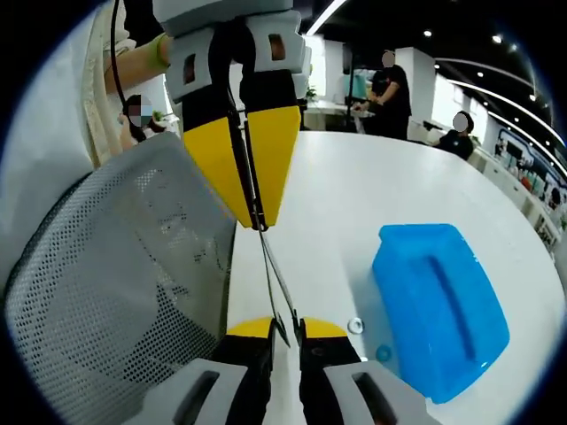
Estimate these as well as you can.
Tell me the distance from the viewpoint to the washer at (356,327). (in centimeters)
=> 14.4
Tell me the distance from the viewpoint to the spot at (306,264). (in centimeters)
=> 20.1
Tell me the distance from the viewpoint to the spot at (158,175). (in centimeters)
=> 16.4
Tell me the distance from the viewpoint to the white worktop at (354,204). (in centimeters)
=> 28.7
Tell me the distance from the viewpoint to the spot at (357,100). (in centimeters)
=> 142.7
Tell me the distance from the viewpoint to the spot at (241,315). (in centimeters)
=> 15.6
